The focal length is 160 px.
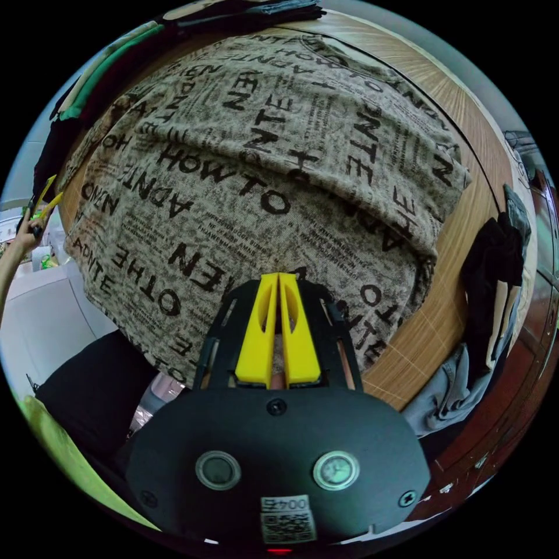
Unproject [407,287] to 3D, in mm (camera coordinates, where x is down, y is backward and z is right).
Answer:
(5, -181, 170)

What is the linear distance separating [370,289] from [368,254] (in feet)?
0.14

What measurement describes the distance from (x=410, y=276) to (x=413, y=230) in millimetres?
64

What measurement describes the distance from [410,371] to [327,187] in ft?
1.12

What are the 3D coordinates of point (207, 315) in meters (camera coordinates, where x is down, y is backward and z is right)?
(0.040, -0.196, -0.095)

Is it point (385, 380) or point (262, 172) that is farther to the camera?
point (385, 380)

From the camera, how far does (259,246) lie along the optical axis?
18.1 centimetres

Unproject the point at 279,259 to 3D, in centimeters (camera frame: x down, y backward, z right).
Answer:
(-2.9, -18.5, -0.2)

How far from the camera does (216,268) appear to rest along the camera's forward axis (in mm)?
185

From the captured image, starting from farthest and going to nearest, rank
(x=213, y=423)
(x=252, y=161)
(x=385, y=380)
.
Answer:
(x=385, y=380), (x=252, y=161), (x=213, y=423)

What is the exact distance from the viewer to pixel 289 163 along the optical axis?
14.5 cm

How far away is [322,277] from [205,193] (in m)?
0.17

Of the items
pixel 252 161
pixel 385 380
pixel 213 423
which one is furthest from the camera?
pixel 385 380

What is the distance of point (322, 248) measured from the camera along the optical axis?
18.2 centimetres

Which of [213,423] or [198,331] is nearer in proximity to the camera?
[213,423]

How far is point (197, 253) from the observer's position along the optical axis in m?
0.18

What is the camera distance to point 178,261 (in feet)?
0.60

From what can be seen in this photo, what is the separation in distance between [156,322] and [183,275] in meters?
0.09

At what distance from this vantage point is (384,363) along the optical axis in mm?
219

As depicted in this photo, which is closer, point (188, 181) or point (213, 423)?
point (213, 423)

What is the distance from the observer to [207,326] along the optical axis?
7.85 inches

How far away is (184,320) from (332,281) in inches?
7.91

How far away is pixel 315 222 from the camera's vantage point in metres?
0.18
